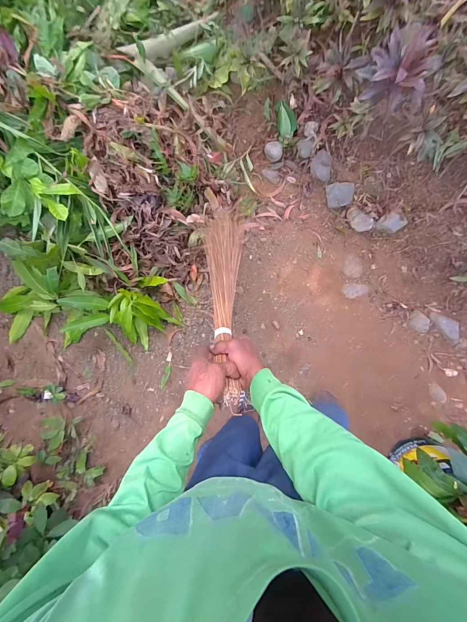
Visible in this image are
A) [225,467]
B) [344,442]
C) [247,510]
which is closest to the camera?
[247,510]

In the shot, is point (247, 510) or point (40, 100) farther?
point (40, 100)

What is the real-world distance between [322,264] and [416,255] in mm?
359

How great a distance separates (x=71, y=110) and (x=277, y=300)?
0.97 meters

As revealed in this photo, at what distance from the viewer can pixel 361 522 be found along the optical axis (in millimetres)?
318

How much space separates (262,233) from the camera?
4.003 ft

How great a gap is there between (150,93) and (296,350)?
1.10 metres

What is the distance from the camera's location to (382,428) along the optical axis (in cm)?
125.3

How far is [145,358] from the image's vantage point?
128.9 cm

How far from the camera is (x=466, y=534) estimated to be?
272 mm

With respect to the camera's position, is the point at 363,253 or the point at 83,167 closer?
the point at 83,167

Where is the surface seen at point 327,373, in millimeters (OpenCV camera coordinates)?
(393, 259, 1260)

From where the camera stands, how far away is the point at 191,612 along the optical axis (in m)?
0.17

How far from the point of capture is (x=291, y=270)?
123.2 cm

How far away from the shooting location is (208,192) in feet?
3.73

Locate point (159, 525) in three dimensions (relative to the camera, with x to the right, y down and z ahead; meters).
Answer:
(-0.063, 0.183, 0.252)

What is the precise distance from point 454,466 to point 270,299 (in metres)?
0.79

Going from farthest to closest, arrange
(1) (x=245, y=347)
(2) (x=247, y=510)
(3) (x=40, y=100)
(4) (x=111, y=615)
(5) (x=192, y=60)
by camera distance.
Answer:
(5) (x=192, y=60) → (3) (x=40, y=100) → (1) (x=245, y=347) → (2) (x=247, y=510) → (4) (x=111, y=615)

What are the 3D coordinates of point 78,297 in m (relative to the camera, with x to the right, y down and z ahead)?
(-0.574, -0.048, 1.096)

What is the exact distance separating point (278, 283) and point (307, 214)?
29.4cm

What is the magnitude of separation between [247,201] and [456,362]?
3.492 ft

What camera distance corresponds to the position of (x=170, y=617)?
170 millimetres

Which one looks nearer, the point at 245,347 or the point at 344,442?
the point at 344,442
